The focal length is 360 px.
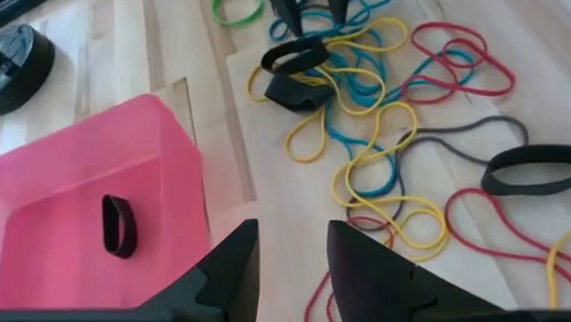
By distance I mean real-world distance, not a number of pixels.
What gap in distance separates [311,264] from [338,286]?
0.152 m

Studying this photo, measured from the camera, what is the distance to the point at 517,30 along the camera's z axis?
0.266 m

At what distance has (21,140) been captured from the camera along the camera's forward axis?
0.401m

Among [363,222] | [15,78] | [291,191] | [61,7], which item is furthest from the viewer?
[61,7]

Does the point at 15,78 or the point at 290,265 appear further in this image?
the point at 15,78

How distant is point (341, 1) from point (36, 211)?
0.345 meters

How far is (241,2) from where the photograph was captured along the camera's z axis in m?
0.374

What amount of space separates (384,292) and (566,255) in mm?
191

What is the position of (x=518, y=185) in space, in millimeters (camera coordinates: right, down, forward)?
(132, 14, 210)

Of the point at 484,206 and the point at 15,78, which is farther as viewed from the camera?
the point at 15,78

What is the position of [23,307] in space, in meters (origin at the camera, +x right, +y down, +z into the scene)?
(-0.237, 0.132, 0.301)

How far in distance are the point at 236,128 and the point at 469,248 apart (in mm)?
195

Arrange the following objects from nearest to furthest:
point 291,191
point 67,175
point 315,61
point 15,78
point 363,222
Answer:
point 363,222 → point 291,191 → point 315,61 → point 67,175 → point 15,78

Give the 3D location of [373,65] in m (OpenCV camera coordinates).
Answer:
(0.069, -0.076, 0.291)

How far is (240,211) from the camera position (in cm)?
27.4

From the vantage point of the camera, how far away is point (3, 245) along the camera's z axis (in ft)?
1.108

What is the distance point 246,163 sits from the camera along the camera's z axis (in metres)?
0.291

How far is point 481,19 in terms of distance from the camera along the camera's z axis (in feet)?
0.915

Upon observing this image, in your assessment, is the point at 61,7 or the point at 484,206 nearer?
the point at 484,206

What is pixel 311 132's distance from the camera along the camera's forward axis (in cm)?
28.4

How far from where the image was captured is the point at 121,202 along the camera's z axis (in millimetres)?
295

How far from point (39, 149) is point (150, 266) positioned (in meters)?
0.141

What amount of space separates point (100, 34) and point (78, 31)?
0.156 ft
